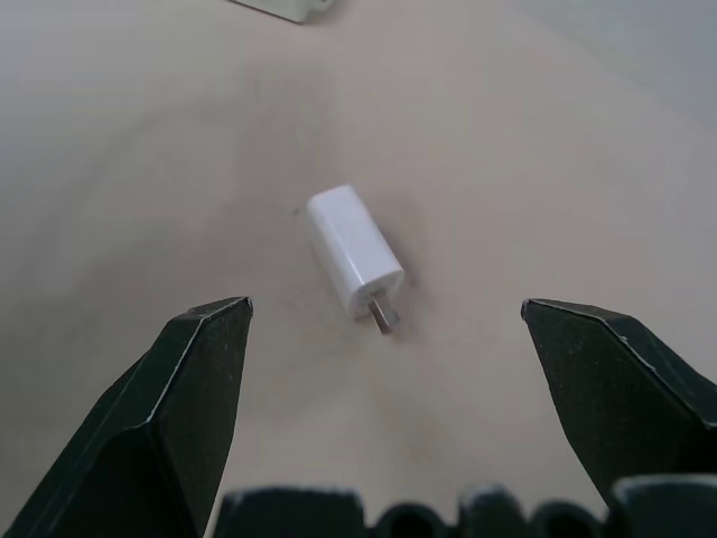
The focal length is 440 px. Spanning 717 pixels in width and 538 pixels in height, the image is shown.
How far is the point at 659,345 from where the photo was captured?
6.8 cm

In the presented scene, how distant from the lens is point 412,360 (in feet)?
0.571

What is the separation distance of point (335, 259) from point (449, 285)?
0.184 ft

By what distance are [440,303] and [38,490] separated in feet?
0.517

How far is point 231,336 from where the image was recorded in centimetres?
8.9

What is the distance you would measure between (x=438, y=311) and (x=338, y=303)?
43 millimetres

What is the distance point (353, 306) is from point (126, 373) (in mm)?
115

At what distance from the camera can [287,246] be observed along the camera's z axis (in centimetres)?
20.4

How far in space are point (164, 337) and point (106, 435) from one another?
1.8 centimetres

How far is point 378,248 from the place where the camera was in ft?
0.566

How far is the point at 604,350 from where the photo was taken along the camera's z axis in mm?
72

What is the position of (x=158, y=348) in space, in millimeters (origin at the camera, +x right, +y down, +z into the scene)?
(-30, 12, 69)

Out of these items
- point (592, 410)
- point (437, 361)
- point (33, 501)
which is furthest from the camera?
point (437, 361)

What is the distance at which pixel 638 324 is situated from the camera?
7.2 centimetres

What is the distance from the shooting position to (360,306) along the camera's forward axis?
0.579ft

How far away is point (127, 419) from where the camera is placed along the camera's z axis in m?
0.058

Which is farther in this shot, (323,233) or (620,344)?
(323,233)

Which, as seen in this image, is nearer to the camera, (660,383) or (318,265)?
(660,383)

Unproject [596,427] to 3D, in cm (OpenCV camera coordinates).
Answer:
(4.2, 2.7, 7.5)

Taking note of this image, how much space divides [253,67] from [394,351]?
185 millimetres

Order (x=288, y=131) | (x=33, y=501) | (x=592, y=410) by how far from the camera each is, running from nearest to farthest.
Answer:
(x=33, y=501) → (x=592, y=410) → (x=288, y=131)

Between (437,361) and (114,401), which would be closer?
(114,401)

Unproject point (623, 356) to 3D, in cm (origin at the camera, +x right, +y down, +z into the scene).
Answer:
(4.2, 1.4, 6.8)
